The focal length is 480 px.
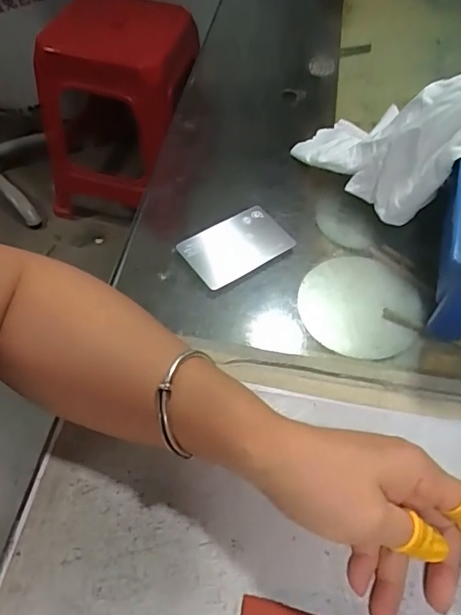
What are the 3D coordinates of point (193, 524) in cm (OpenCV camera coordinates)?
(-2.1, 12.1, 26.8)

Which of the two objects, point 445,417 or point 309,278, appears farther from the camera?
point 309,278

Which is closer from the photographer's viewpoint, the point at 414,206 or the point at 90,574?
the point at 90,574

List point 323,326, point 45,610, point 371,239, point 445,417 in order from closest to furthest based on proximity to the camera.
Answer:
point 45,610
point 445,417
point 323,326
point 371,239

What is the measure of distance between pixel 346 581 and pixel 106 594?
0.127 meters

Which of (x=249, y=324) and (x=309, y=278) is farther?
(x=309, y=278)

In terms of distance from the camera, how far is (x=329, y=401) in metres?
0.316

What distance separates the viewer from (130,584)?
0.251 metres

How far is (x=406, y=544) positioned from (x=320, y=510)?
43 mm

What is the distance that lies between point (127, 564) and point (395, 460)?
0.150m

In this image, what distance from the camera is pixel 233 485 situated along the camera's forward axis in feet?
0.924

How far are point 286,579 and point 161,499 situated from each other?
8.0cm

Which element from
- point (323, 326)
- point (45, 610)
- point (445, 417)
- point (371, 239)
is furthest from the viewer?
point (371, 239)

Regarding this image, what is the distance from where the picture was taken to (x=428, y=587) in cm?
25.3

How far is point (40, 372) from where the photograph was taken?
0.889 ft

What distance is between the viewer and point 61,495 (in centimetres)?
27.4

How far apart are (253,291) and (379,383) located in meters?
0.112

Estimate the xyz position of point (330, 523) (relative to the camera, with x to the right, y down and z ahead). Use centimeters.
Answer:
(4.7, 10.2, 22.6)

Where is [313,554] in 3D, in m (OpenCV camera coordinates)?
(0.045, 0.135, 0.264)

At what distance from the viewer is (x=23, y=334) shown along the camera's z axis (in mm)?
276

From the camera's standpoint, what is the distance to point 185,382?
0.853ft

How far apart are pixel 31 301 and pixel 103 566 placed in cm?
15.2

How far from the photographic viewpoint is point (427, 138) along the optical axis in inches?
14.16
